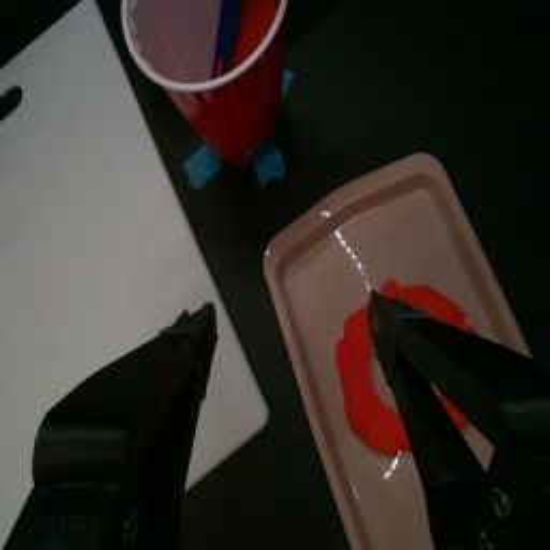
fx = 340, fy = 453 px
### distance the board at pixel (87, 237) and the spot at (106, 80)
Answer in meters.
About 0.125 m.

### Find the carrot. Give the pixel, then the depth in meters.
No carrot in view.

